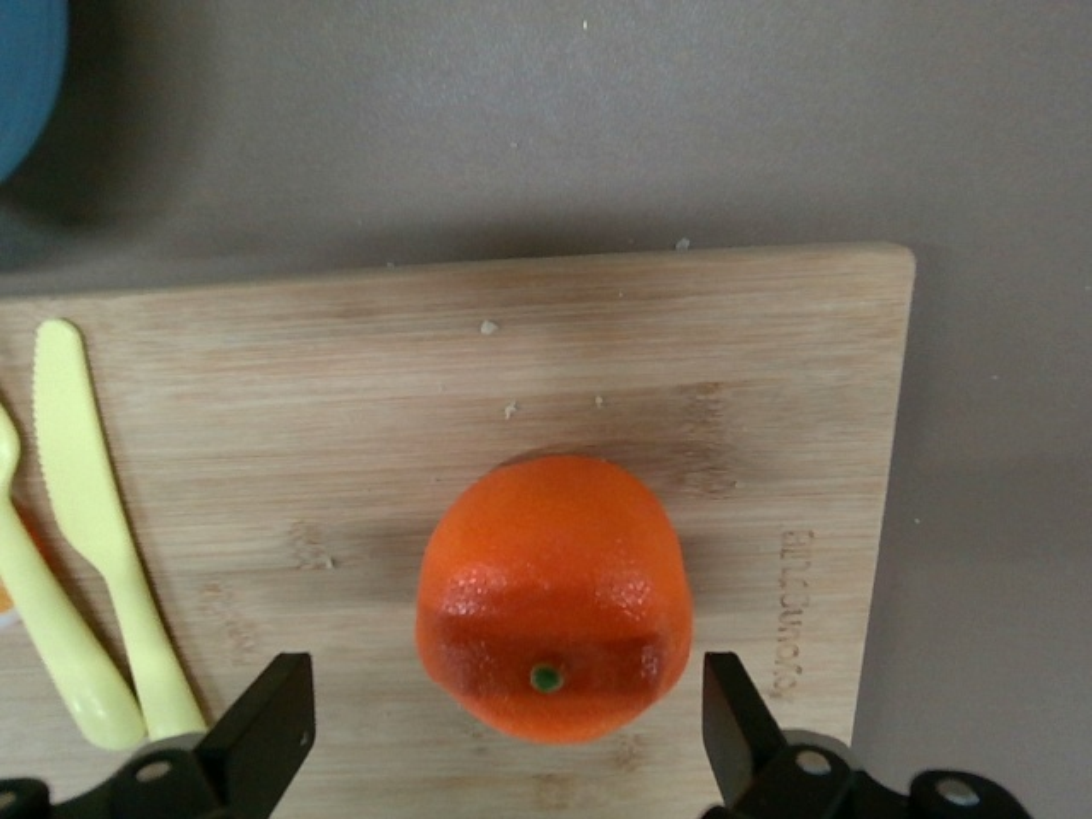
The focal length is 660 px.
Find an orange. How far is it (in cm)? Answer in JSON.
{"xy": [555, 598], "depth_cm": 14.9}
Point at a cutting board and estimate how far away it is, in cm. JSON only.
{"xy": [512, 412], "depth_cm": 19.1}
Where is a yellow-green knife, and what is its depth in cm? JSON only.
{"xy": [96, 512], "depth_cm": 20.1}
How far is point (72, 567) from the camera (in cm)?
21.0
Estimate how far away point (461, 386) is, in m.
0.189
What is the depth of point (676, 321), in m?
0.181
